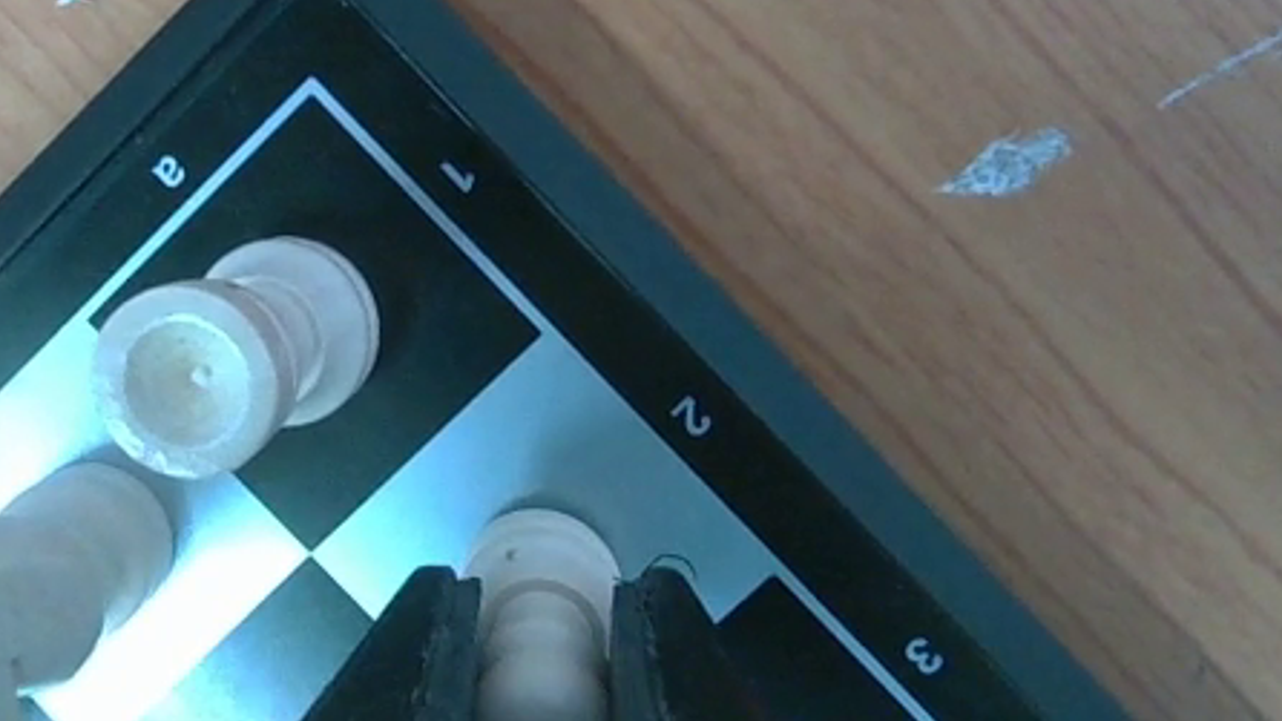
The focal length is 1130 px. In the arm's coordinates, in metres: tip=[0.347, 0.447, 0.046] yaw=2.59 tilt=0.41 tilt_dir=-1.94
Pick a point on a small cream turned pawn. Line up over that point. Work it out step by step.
Small cream turned pawn: pixel (544, 564)
Spot straight below the gripper: (554, 629)
Error right in the picture ≈ 0.000 m
Error up in the picture ≈ 0.004 m
Picture right, in the arm's axes = (cos(yaw), sin(yaw)) = (cos(2.59), sin(2.59)) = (-0.852, 0.524)
Picture up, in the arm's axes = (-sin(yaw), cos(yaw)) = (-0.524, -0.852)
Move = error right × picture right + error up × picture up = 0.000 × (-0.852, 0.524) + 0.004 × (-0.524, -0.852) = (-0.002, -0.003) m
Target = tip + move = (0.347, 0.447) + (-0.002, -0.003) = (0.345, 0.444) m
Length of the move = √((-0.002)² + (-0.003)²) = 0.004 m
Lined up already (within 0.02 m)? 0.004 < 0.02, so yes
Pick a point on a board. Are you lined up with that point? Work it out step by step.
Board: pixel (570, 369)
Spot straight below the gripper: (554, 629)
Error right in the picture ≈ 0.000 m
Error up in the picture ≈ 0.020 m
Picture right, in the arm's axes = (cos(yaw), sin(yaw)) = (cos(2.59), sin(2.59)) = (-0.852, 0.524)
Picture up, in the arm's axes = (-sin(yaw), cos(yaw)) = (-0.524, -0.852)
Move = error right × picture right + error up × picture up = 0.000 × (-0.852, 0.524) + 0.020 × (-0.524, -0.852) = (-0.010, -0.017) m
Target = tip + move = (0.347, 0.447) + (-0.010, -0.017) = (0.337, 0.430) m
Length of the move = √((-0.010)² + (-0.017)²) = 0.01972 m
Lined up (within 0.02 m)? 0.01972 < 0.02, so yes
